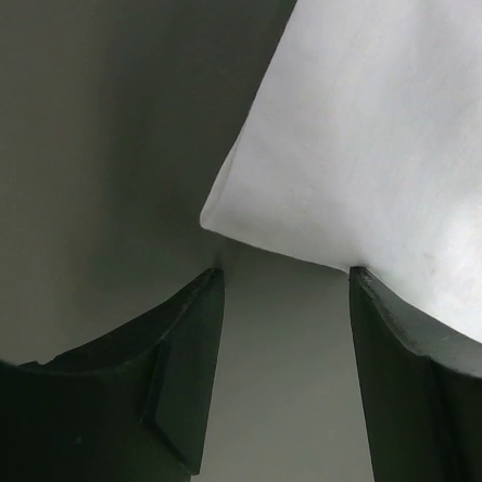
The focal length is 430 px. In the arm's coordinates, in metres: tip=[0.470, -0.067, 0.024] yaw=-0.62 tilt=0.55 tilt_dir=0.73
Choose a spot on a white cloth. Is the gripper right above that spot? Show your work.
White cloth: pixel (418, 124)
Where the gripper would land: (284, 274)
Gap right in the image ≈ 0.043 m
Gap up in the image ≈ 0.052 m
Image right, in the arm's axes = (cos(yaw), sin(yaw)) = (cos(-0.62), sin(-0.62)) = (0.814, -0.581)
Image up, in the arm's axes = (-sin(yaw), cos(yaw)) = (0.581, 0.814)
Move = gap right × image right + gap up × image up = 0.043 × (0.814, -0.581) + 0.052 × (0.581, 0.814) = (0.065, 0.017) m
Target = tip + move = (0.470, -0.067) + (0.065, 0.017) = (0.535, -0.050) m
Length of the move = √(0.065² + 0.017²) = 0.067 m
Lined up (within 0.02 m)? 0.067 ≥ 0.02, so no
